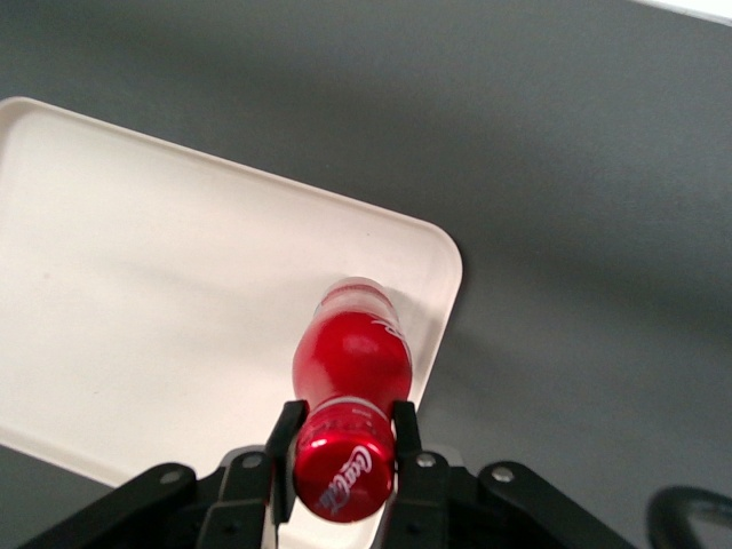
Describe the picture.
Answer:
A black gripper holds a red Coca-Cola bottle over a white tray on a dark grey surface.
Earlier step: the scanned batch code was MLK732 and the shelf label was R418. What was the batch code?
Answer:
MLK732
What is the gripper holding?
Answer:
a red Coca-Cola bottle
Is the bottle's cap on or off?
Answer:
The bottle's cap is on.
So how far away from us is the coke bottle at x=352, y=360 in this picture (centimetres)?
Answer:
15.8 centimeters
